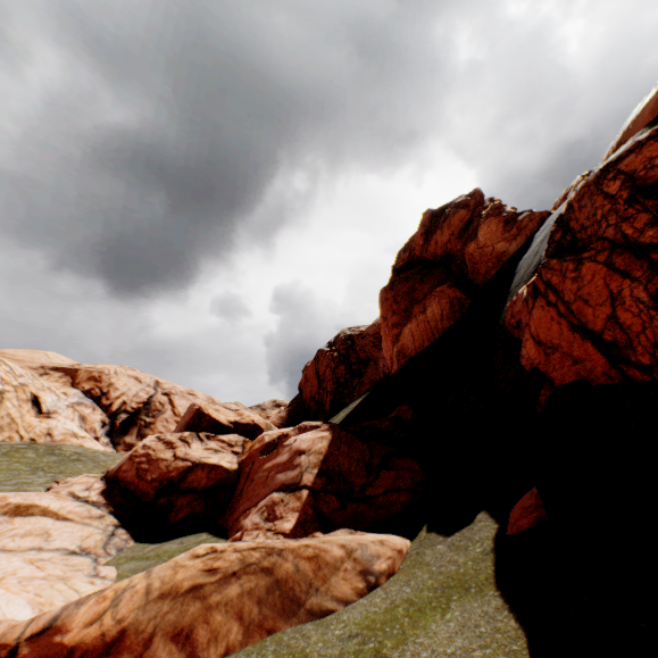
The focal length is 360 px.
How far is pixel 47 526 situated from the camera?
1262cm

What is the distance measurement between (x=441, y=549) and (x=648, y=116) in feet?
40.3

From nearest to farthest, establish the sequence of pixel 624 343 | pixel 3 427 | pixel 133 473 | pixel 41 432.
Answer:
pixel 624 343 → pixel 133 473 → pixel 3 427 → pixel 41 432

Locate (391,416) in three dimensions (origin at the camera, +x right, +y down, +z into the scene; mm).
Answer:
(2963, 4200, 17298)

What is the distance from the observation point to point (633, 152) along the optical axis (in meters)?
7.17

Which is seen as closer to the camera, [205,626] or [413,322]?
[205,626]

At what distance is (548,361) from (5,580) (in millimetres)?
14887

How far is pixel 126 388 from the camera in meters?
57.4

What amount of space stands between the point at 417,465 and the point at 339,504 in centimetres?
293

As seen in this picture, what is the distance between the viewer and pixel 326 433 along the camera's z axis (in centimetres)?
1453

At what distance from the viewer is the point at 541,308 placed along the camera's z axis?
8876 mm

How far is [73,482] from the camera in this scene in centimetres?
1647

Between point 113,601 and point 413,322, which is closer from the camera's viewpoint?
point 113,601

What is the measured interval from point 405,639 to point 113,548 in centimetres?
1250

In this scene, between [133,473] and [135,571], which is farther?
[133,473]

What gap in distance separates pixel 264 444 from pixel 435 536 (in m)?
10.6

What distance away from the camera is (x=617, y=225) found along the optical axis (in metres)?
6.87

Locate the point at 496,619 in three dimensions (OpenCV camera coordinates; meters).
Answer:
(2.41, 4.20, 5.17)

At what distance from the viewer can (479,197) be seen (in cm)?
2262

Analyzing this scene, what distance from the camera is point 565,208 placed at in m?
8.60

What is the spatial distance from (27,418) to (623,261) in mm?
53384

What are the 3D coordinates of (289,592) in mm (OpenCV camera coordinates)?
(-750, 4950, 6632)

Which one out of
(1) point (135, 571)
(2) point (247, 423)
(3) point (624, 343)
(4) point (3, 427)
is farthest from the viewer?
(4) point (3, 427)
